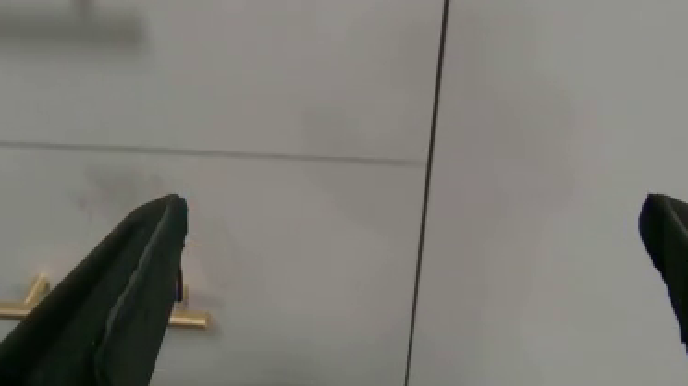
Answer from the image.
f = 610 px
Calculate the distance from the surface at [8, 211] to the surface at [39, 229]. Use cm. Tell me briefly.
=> Looks like 2.1 cm.
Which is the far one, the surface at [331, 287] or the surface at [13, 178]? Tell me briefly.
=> The surface at [331, 287] lies farther out.
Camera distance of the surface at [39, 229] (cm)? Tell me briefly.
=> Looks like 39.0 cm.
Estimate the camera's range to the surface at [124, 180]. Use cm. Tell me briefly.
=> The surface at [124, 180] sits about 35.4 cm away.
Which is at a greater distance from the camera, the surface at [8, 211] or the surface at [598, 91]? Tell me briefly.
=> My answer is the surface at [8, 211].
